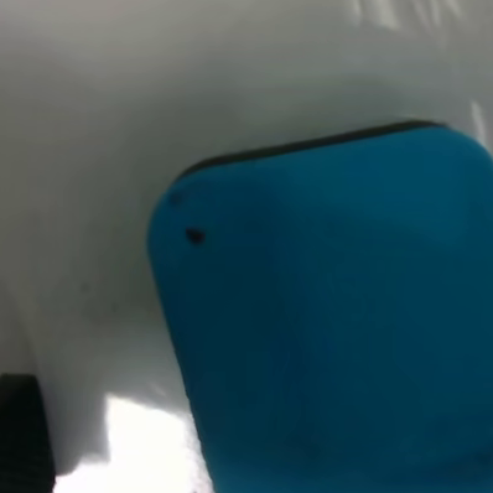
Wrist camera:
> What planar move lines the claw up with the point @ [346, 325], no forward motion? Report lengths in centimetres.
left 0.4 and up 2.4
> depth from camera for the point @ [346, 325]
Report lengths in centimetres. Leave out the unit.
10.7
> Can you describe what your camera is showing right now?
A large, flat blue item with a dark edge along its top and a small dark spot near one corner fills much of the right side. It is in front of a pale greyish surface, with a very bright patch near the bottom. Something black shows at the lower left edge.
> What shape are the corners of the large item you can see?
Rounded
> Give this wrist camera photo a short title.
Blue object on a pale surface
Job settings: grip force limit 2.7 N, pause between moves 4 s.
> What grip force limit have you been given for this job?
The grip force limit is 2.7 N.
